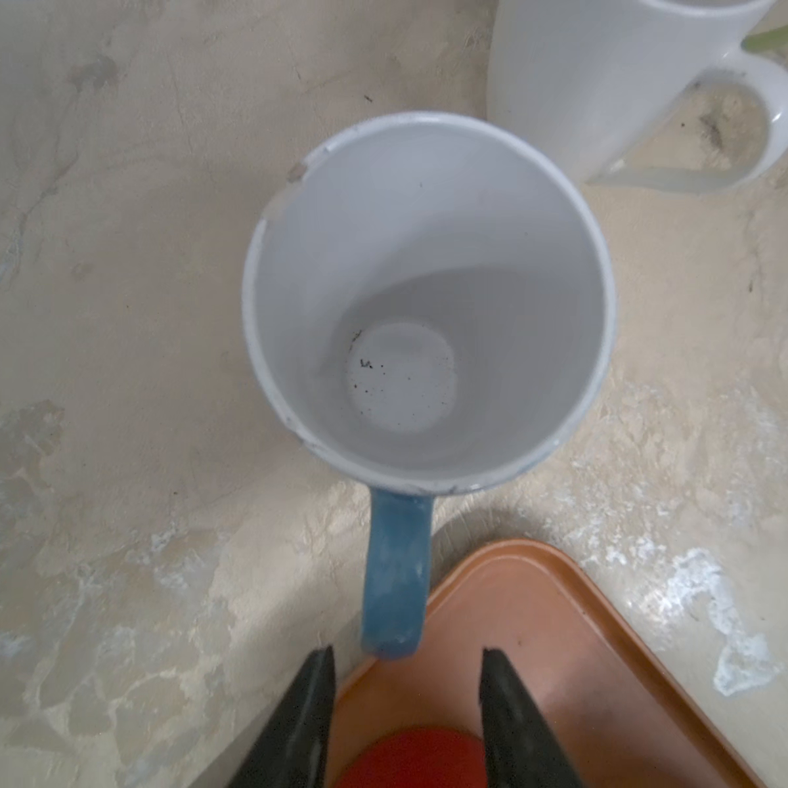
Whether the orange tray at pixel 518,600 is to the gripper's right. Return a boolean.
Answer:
True
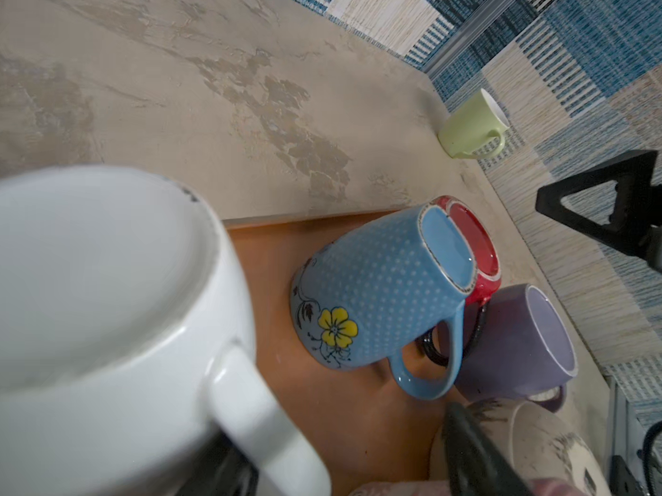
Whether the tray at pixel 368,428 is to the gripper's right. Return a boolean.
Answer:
True
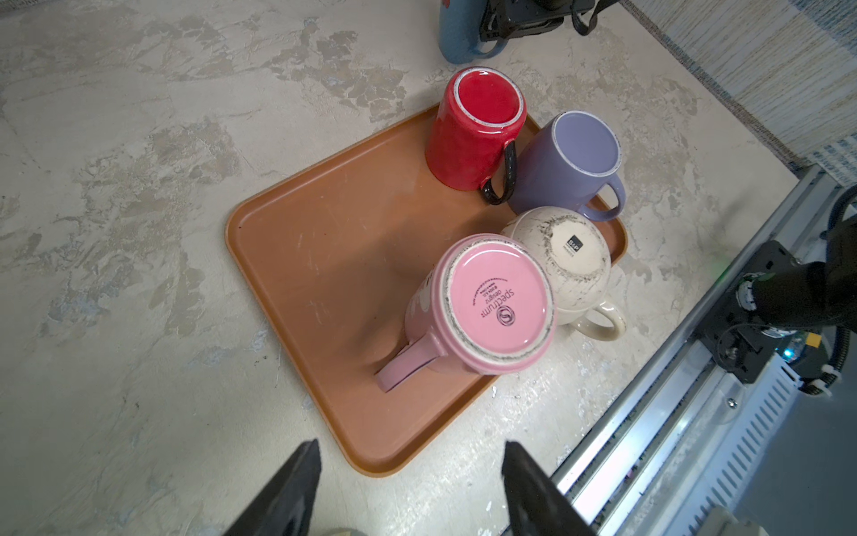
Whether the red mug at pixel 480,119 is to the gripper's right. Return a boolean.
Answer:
True
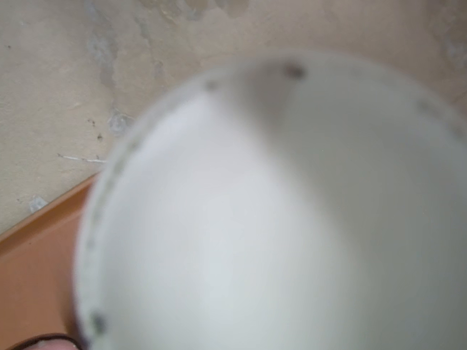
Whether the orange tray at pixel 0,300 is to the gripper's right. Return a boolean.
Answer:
False
